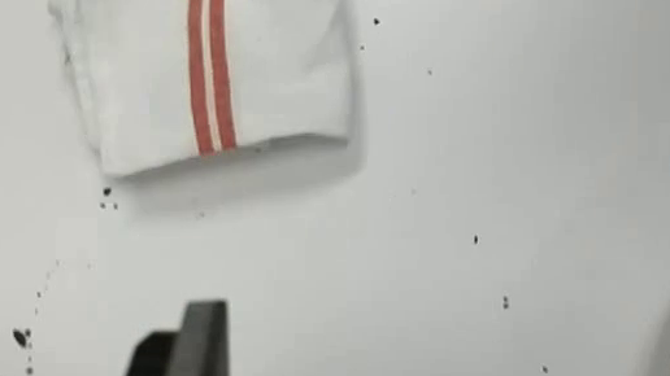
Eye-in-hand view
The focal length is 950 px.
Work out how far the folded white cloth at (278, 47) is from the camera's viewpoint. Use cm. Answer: It's 59.6 centimeters away.
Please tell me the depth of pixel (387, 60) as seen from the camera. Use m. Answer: Roughly 0.606 meters.
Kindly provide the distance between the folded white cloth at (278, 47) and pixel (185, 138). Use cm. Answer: It's about 8.2 centimeters.
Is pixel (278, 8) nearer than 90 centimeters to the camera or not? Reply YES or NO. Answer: YES
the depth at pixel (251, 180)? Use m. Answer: Pixel (251, 180) sits about 0.618 meters away.
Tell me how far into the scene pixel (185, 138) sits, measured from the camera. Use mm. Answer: The camera is 600 millimeters from pixel (185, 138).
